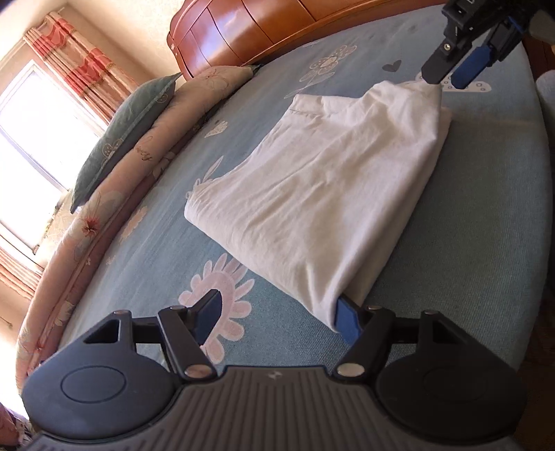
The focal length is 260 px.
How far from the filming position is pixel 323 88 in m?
0.413

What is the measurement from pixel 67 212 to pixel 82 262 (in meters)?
1.685

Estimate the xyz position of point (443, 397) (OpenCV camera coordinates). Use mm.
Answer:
(41, 40, 44)

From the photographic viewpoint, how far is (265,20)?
75.9 centimetres

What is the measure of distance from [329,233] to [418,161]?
0.290 feet

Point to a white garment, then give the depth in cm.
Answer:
(312, 194), 19.2 cm

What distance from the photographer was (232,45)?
37.91 inches

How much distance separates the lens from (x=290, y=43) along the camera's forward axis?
0.795 meters

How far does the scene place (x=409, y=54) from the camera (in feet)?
1.003

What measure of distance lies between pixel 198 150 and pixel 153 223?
26.5cm

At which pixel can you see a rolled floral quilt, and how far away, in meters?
[114, 194], 0.778 meters

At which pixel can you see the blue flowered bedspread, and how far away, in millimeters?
(155,249), 448 millimeters

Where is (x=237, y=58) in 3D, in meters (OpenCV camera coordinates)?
(-0.191, -0.849, 1.019)

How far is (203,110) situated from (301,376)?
1060 mm

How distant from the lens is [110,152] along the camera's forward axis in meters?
0.829

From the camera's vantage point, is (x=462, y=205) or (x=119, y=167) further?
(x=119, y=167)

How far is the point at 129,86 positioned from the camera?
1861 mm

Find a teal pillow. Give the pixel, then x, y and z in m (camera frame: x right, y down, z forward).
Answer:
[125,128], at (-0.601, -0.420, 0.832)

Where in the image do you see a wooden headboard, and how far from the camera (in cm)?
(249, 31), 84.1 cm

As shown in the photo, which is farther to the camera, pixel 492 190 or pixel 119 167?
pixel 119 167

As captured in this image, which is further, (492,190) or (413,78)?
(413,78)

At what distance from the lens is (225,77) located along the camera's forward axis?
0.938 metres
